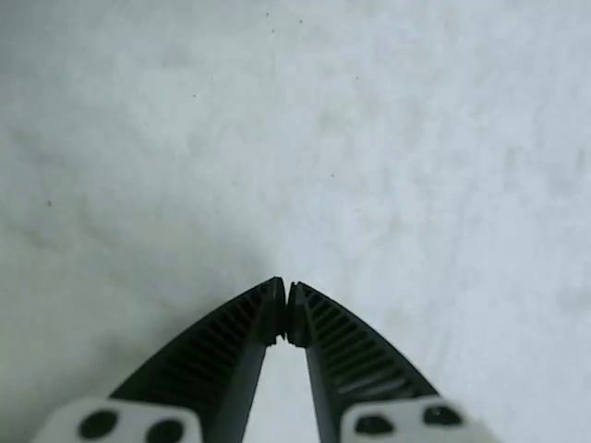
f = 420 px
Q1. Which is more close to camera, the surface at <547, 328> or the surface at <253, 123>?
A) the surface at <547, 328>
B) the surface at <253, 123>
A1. B

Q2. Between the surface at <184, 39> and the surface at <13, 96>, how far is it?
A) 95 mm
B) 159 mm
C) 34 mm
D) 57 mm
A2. D

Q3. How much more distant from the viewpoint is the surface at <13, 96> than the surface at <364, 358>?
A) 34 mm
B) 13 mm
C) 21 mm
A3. A

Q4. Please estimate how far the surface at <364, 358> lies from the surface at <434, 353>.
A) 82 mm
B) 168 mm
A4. A

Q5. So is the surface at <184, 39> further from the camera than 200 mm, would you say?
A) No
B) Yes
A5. A

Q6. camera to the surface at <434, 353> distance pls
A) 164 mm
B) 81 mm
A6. A

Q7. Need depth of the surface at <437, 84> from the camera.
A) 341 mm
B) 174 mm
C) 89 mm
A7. B

